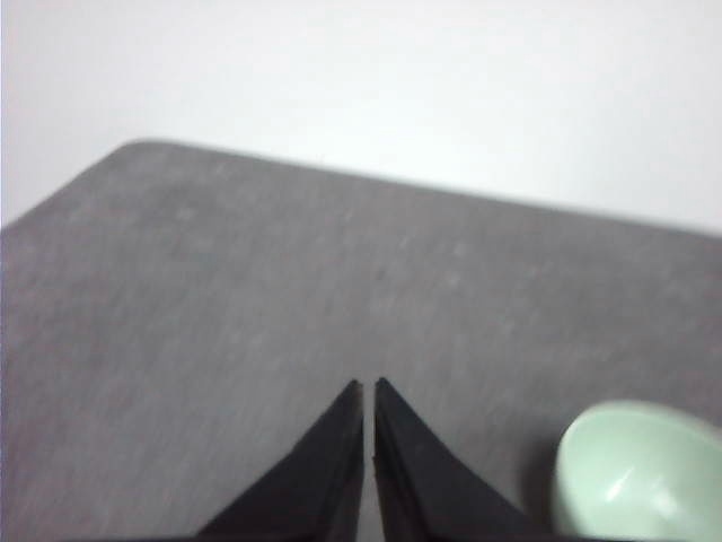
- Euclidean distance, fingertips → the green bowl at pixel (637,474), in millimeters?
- Around 274 mm to the green bowl at pixel (637,474).
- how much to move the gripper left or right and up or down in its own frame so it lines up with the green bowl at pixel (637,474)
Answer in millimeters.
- Aligning the claw with the green bowl at pixel (637,474) in the gripper frame takes 165 mm right and 159 mm down.
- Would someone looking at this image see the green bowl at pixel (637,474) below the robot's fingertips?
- Yes.
